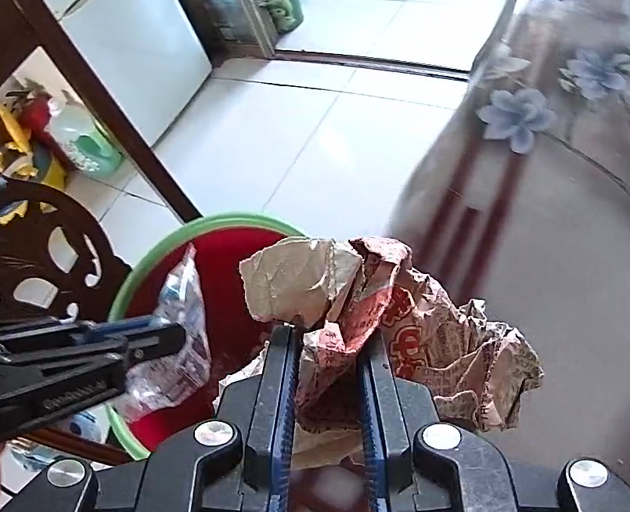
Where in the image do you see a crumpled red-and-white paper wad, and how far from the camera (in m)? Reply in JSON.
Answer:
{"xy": [397, 323], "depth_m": 0.118}

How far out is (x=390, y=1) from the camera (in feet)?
5.76

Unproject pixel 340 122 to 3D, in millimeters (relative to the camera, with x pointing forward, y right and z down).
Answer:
(1451, 80, -410)

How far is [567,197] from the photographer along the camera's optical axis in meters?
0.28

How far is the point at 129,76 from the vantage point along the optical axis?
4.826 ft

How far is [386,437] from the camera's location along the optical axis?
0.263 ft

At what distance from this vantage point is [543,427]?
0.22 meters

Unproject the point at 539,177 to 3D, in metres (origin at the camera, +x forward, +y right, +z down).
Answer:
(0.293, 0.149, -0.050)

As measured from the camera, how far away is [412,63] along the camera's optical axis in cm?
151.0

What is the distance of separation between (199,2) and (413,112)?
0.98 metres

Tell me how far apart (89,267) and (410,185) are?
14.92 inches

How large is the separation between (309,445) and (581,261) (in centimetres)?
21.4

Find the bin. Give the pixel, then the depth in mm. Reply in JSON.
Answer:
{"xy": [233, 225], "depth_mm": 453}

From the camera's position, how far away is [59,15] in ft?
3.82

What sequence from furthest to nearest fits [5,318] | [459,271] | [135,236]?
[135,236] > [5,318] > [459,271]

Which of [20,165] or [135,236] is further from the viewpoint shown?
[20,165]

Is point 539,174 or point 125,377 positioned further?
point 539,174

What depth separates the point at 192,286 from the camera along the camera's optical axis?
0.937 feet

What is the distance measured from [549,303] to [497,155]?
0.12 metres
